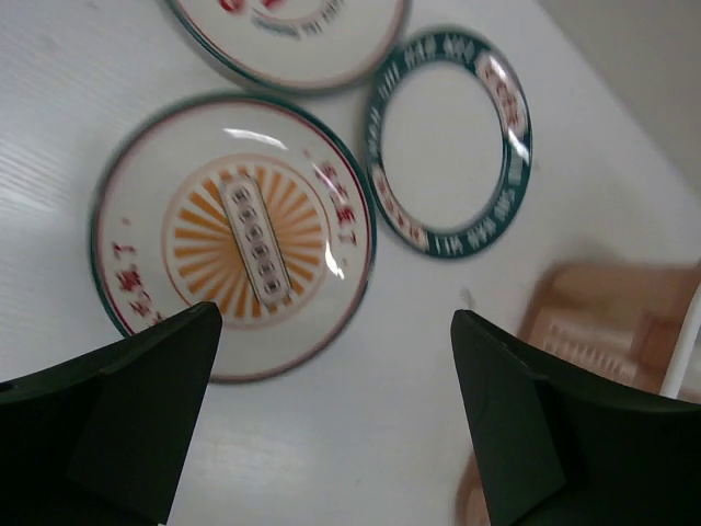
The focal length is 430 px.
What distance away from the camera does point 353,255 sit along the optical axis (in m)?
0.346

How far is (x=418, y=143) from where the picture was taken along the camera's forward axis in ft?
1.230

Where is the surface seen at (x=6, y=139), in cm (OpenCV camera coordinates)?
(-19.1, -7.0, 23.6)

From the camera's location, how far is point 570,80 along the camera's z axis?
476 millimetres

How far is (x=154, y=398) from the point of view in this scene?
0.104 m

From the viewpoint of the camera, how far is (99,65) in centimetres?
25.3

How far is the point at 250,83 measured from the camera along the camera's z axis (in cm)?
29.6

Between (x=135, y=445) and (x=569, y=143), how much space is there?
52.7cm

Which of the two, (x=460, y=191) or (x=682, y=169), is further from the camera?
(x=682, y=169)

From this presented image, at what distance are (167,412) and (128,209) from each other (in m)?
0.190

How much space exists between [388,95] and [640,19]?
27.8 cm

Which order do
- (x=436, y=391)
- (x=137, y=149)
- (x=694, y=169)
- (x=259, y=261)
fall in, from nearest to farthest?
(x=137, y=149)
(x=259, y=261)
(x=436, y=391)
(x=694, y=169)

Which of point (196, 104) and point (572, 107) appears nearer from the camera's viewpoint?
point (196, 104)

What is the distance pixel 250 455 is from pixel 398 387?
14.6 cm

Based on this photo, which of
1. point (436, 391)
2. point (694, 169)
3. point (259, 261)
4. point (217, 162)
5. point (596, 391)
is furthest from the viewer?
point (694, 169)

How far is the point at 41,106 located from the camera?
242 millimetres

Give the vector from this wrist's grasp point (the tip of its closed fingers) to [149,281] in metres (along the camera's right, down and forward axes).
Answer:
(-0.123, -0.008, 0.126)

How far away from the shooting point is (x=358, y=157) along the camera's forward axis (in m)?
0.347

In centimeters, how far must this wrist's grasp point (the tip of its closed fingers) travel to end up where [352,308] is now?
19.5

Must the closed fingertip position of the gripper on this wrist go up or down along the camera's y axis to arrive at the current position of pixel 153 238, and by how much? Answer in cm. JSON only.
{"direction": "up", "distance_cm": 3.5}

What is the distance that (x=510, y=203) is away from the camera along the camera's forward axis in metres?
0.432

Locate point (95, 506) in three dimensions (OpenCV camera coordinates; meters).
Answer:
(-0.049, 0.046, 0.081)

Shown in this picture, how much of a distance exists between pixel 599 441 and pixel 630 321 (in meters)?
0.371

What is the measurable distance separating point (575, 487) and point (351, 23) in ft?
1.139

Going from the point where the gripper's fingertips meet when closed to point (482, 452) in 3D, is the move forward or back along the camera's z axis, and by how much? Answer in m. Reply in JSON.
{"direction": "back", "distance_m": 0.034}

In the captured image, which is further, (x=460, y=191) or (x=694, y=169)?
(x=694, y=169)

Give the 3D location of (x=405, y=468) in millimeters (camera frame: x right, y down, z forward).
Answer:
(55, 199, 424)
